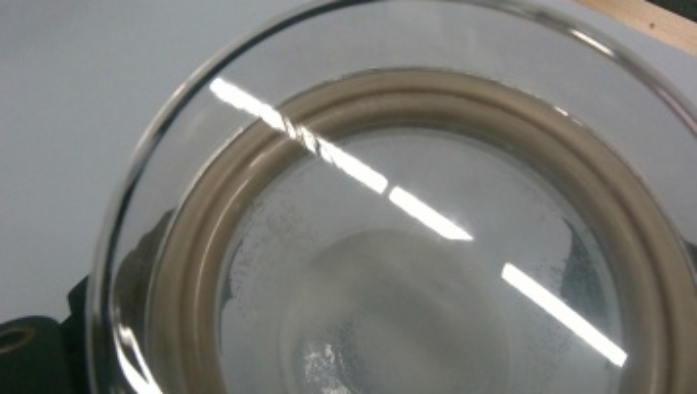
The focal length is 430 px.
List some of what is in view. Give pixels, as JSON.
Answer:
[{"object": "lid", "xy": [416, 257]}]

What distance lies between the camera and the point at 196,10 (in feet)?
0.83

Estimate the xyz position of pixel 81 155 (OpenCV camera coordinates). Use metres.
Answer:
(-0.130, -0.020, 0.210)

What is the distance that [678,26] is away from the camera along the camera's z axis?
0.845 ft

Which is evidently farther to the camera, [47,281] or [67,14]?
[67,14]

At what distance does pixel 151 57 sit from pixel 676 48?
305mm

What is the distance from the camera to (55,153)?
0.21 metres

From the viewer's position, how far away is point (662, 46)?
0.23 m

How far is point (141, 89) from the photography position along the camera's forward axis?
228 millimetres

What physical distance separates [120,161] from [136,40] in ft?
0.26

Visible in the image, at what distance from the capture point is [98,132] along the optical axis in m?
0.22

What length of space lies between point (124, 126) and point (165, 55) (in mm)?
49

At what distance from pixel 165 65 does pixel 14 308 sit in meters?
0.14

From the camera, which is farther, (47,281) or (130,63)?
(130,63)

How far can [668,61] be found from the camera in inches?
8.96

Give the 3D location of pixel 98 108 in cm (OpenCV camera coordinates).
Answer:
(-12.9, -4.6, 22.2)

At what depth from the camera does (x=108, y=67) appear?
0.23m

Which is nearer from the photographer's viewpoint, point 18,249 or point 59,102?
point 18,249
